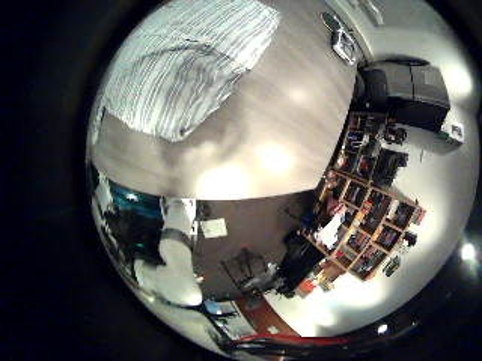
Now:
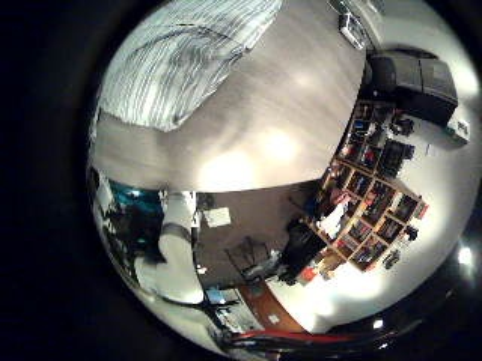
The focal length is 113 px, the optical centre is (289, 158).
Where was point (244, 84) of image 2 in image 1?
[244, 102]
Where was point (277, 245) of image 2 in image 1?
[275, 258]
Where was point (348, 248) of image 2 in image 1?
[347, 259]
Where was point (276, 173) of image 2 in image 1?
[273, 184]
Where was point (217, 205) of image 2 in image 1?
[214, 215]
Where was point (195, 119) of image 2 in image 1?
[199, 132]
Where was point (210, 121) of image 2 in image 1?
[212, 134]
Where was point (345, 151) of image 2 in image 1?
[341, 162]
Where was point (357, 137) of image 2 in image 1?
[352, 148]
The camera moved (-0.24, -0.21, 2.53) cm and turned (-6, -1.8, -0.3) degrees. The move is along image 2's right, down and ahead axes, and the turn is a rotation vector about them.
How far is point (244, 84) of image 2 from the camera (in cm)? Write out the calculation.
Match in image 1: (244, 102)
Lens distortion: too large to triangulate
Depth: about 21.9 cm
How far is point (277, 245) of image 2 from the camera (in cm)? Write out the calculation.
Match in image 1: (275, 258)
Lens distortion: too large to triangulate
Depth: about 212.4 cm
